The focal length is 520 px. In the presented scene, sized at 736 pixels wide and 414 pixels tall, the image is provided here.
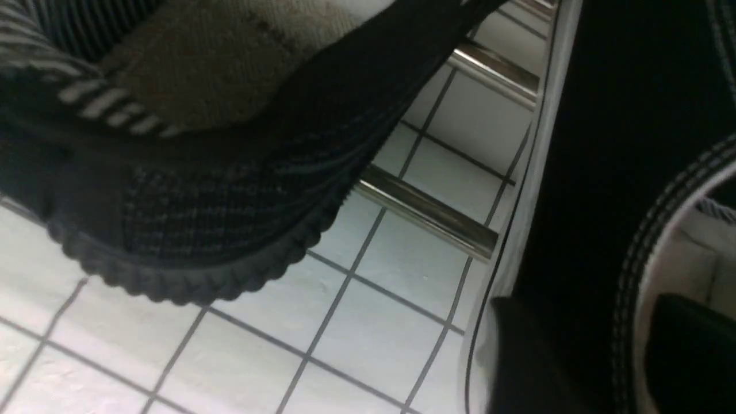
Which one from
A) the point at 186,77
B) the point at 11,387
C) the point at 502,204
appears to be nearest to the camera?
the point at 186,77

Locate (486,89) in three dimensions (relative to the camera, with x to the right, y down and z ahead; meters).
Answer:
(0.061, -0.063, 0.269)

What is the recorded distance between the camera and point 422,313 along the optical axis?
0.238 m

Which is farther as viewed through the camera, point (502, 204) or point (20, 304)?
point (502, 204)

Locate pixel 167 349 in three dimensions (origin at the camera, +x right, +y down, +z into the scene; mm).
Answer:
(-83, 57, 217)

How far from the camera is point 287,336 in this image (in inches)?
8.89

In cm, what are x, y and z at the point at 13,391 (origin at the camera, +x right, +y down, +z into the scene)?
(-13.9, 7.1, 20.4)

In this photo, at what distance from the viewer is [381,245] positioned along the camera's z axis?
0.794 ft

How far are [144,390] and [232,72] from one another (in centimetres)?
13.5

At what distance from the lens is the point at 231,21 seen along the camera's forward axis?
0.548ft

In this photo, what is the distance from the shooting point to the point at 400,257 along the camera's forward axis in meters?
0.242

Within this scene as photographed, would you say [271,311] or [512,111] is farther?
[512,111]

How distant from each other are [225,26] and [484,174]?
144 mm

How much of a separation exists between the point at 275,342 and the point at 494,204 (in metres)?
0.122

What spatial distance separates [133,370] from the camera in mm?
213

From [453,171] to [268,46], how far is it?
120 mm

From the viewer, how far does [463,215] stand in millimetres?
246

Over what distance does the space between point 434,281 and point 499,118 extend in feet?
0.299

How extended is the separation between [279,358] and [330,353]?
2.2cm

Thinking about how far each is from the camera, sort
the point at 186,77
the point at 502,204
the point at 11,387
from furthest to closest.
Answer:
the point at 502,204 > the point at 11,387 > the point at 186,77

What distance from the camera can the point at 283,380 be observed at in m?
0.221

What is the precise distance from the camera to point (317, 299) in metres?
0.231

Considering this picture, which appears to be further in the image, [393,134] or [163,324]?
[393,134]
